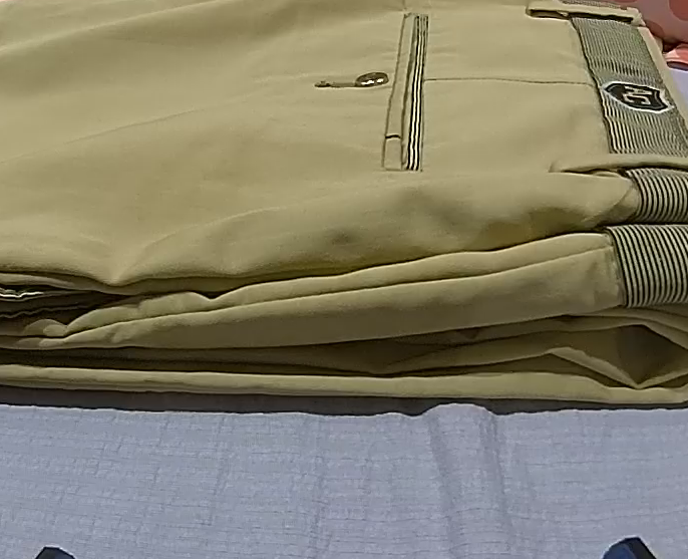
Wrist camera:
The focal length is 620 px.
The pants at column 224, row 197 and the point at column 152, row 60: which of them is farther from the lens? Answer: The point at column 152, row 60.
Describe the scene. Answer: A folded pair of khaki pants lies on a pale, lightly textured cloth. A pocket with a button and a striped inner waistband with a dark badge are visible. Two dark tips poke in at the bottom corners of the view.
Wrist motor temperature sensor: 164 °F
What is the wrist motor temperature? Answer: The wrist motor temperature is 164 °F.
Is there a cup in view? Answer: No, there isn't.
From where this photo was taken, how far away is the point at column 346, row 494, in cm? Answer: Around 11.9 cm.
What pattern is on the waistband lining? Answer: It has thin dark and light stripes.
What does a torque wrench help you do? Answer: It helps you tighten a bolt or nut to a specific torque.
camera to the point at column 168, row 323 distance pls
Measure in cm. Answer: Around 12.7 cm.
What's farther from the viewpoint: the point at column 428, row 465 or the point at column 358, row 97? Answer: The point at column 358, row 97.
